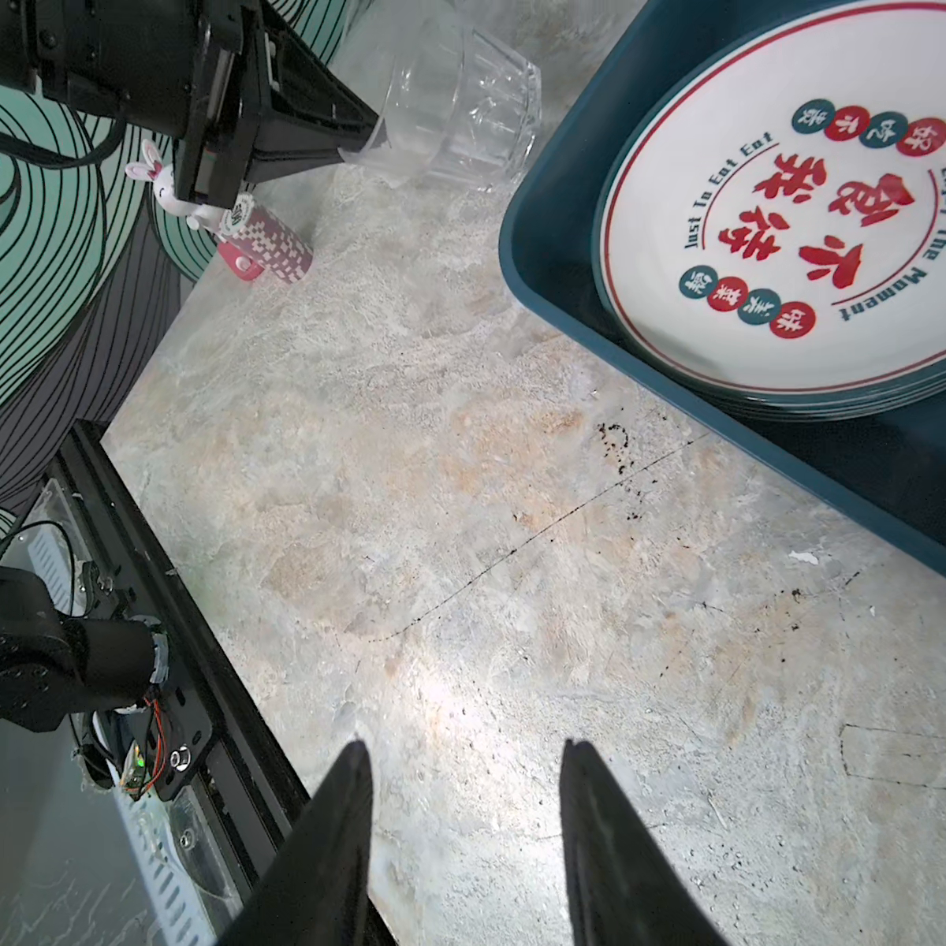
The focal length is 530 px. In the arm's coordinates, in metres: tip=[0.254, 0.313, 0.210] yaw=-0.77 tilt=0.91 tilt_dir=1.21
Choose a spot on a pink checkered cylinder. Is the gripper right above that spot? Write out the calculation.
Pink checkered cylinder: pixel (266, 245)
Where the gripper would land: (645, 705)
Gap right in the image ≈ -0.257 m
Gap up in the image ≈ 0.328 m
Image right, in the arm's axes = (cos(yaw), sin(yaw)) = (cos(-0.77), sin(-0.77)) = (0.718, -0.696)
Image up, in the arm's axes = (-sin(yaw), cos(yaw)) = (0.696, 0.718)
Move = gap right * image right + gap up * image up = -0.257 * (0.718, -0.696) + 0.328 * (0.696, 0.718) = (0.044, 0.414) m
New position = tip + move = (0.254, 0.313) + (0.044, 0.414) = (0.298, 0.727) m
Length of the move = sqrt(0.044^2 + 0.414^2) = 0.416 m
Lined up (within 0.02 m)? 0.416 >= 0.02, so no
